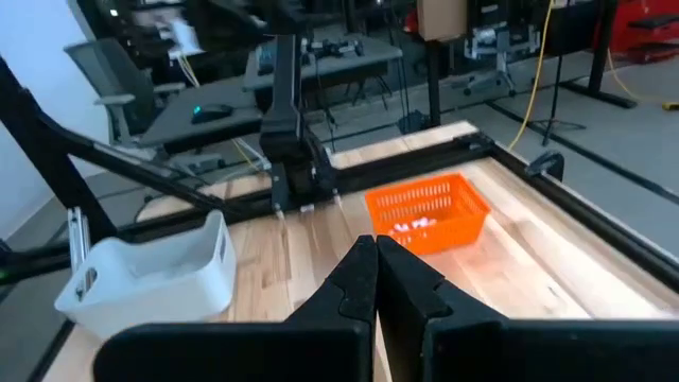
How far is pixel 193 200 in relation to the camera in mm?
596

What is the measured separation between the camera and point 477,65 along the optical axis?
350.4 centimetres

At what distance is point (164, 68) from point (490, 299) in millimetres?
3328

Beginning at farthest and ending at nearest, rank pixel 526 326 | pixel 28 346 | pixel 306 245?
pixel 28 346 > pixel 306 245 > pixel 526 326

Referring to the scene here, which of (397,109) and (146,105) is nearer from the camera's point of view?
(146,105)

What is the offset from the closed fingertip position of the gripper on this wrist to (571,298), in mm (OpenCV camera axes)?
(239, 101, 268)

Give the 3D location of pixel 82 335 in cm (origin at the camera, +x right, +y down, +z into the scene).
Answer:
(-36.0, 19.8, 46.3)

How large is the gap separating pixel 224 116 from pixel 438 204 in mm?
711

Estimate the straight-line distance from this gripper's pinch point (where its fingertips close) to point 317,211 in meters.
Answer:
0.510

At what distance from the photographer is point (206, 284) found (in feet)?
1.386

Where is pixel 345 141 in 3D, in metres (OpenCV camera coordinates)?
(-0.007, -0.409, 2.875)

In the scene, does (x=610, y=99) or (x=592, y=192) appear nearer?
(x=592, y=192)

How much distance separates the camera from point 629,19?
3.063 metres

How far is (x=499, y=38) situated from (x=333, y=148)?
5.614 ft

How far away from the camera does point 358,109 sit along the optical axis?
3499 mm

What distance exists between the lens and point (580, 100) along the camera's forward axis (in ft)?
9.129

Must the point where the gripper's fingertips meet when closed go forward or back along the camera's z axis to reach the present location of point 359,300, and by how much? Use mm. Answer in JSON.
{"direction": "back", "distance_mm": 45}

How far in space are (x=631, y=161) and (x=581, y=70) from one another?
1.712 meters

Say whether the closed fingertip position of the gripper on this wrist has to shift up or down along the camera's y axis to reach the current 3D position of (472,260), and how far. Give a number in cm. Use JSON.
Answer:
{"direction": "down", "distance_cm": 7.3}

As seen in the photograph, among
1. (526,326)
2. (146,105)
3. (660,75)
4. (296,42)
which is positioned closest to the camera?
(526,326)

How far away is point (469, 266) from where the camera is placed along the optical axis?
44.3 centimetres

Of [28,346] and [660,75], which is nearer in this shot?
[28,346]

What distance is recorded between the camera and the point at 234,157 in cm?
301.4

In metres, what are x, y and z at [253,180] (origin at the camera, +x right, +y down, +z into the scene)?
(-0.207, -0.022, 0.765)

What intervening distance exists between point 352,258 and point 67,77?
11.519 feet

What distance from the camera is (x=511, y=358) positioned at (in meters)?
0.035

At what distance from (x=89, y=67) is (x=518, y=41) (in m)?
3.343
